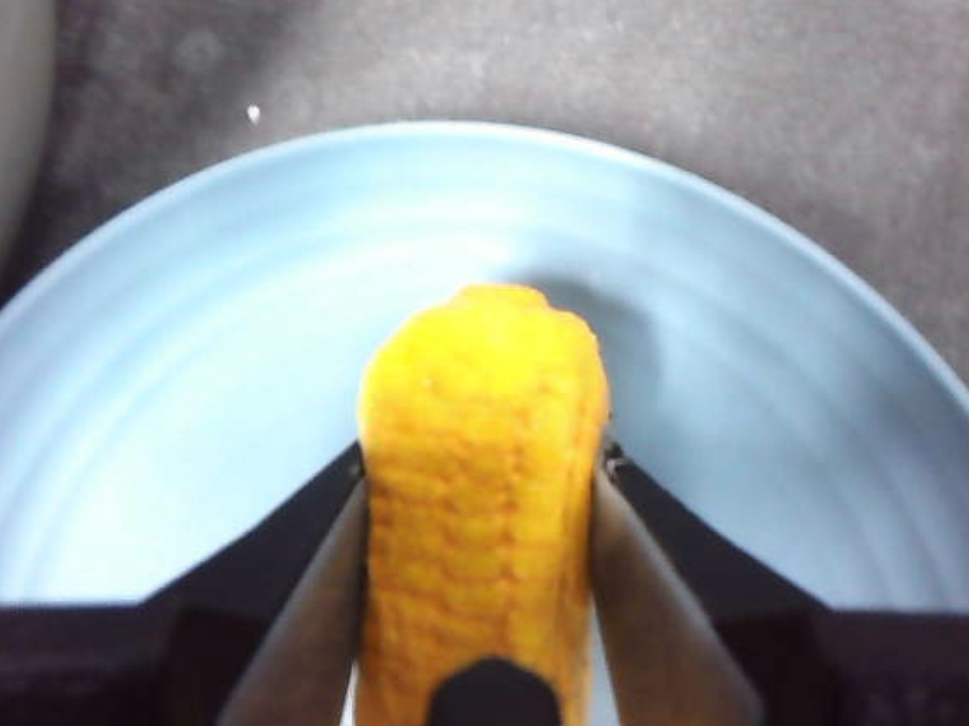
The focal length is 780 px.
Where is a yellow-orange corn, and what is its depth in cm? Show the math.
Position in the image: (486, 404)
Edge pixels: (369, 505), (587, 506)
Span in pixels = sqrt((587 - 369)^2 + (506 - 505)^2) = 218 px
Physical span ≈ 3.2 cm
Distance = focal length * physical span / span in pixels = 780 * 3.2 / 218 = 11.4 cm
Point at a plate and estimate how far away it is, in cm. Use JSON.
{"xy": [162, 387], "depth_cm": 15.4}
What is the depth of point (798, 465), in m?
0.136
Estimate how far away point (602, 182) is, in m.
0.140
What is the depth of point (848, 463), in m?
0.133
